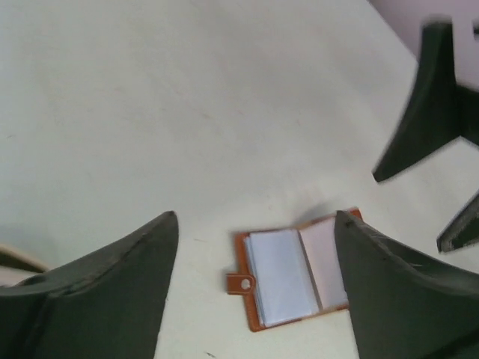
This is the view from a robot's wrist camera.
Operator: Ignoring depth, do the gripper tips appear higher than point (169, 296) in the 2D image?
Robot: Yes.
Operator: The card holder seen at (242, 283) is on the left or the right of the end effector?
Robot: Left.
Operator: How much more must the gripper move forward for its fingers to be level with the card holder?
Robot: 4.7 centimetres.
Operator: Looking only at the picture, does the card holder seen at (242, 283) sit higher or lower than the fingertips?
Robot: Lower.
